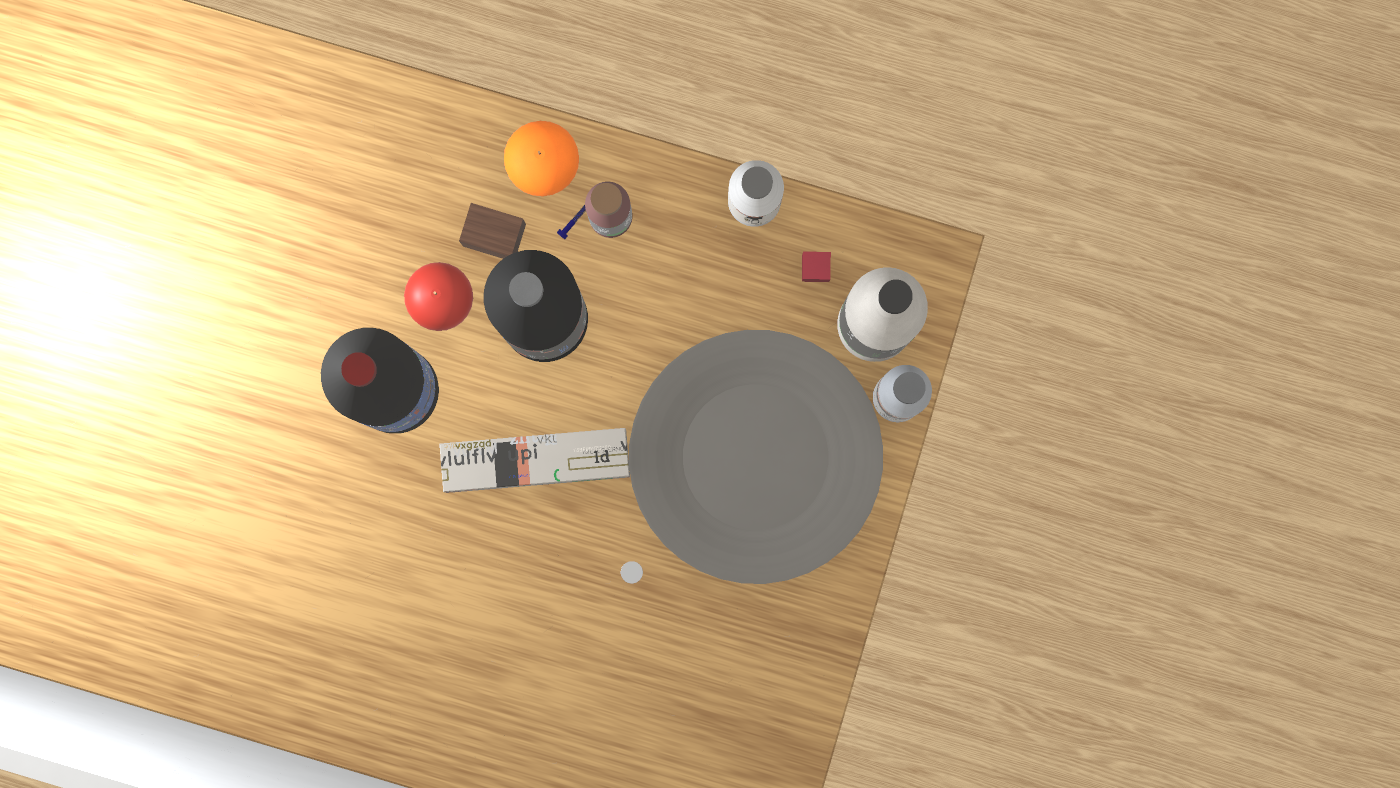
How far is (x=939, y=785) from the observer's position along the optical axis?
3.66 m

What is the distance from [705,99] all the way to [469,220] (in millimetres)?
986

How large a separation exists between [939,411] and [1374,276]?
603mm

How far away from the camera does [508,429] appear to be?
282.0cm

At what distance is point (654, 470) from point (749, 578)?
144 millimetres

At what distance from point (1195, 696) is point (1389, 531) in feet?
1.10

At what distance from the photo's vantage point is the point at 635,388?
282.2 centimetres

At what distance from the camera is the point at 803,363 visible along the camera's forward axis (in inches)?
110.58

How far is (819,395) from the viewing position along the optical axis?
9.229ft

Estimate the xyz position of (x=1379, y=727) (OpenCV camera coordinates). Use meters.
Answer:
(0.889, 0.436, 3.666)

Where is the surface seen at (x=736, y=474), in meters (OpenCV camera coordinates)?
(0.037, 0.081, 2.813)

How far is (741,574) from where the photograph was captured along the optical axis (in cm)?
279.1

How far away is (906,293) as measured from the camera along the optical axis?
8.287ft

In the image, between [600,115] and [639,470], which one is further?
[600,115]

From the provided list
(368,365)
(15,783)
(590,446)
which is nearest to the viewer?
(368,365)

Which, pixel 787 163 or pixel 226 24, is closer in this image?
pixel 226 24

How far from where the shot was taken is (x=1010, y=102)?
3715mm
